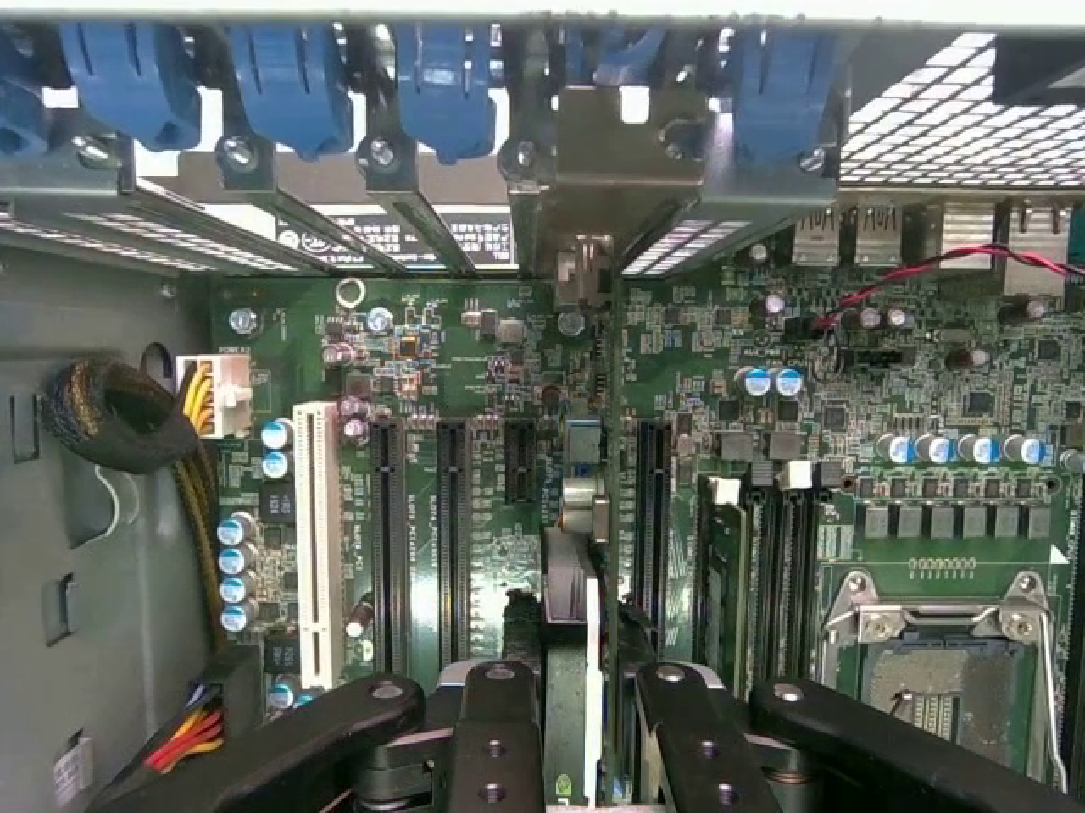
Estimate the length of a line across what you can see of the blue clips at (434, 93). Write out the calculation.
Actual size ≈ 1.1 cm
Edge pixels: (398, 95), (486, 91)
Apparent size = √((486 - 398)² + (95 - 91)²) = 88 px
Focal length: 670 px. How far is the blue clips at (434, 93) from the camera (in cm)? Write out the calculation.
Depth = focal length · actual size / apparent size = 670 · 1.1 / 88 = 8.4 cm
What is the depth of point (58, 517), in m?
0.15
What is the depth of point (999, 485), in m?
0.21
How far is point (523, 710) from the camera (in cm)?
9.4
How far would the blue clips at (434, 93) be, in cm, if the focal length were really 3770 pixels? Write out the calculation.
Depth = focal length · actual size / apparent size = 3770 · 1.1 / 88 = 47.1 cm
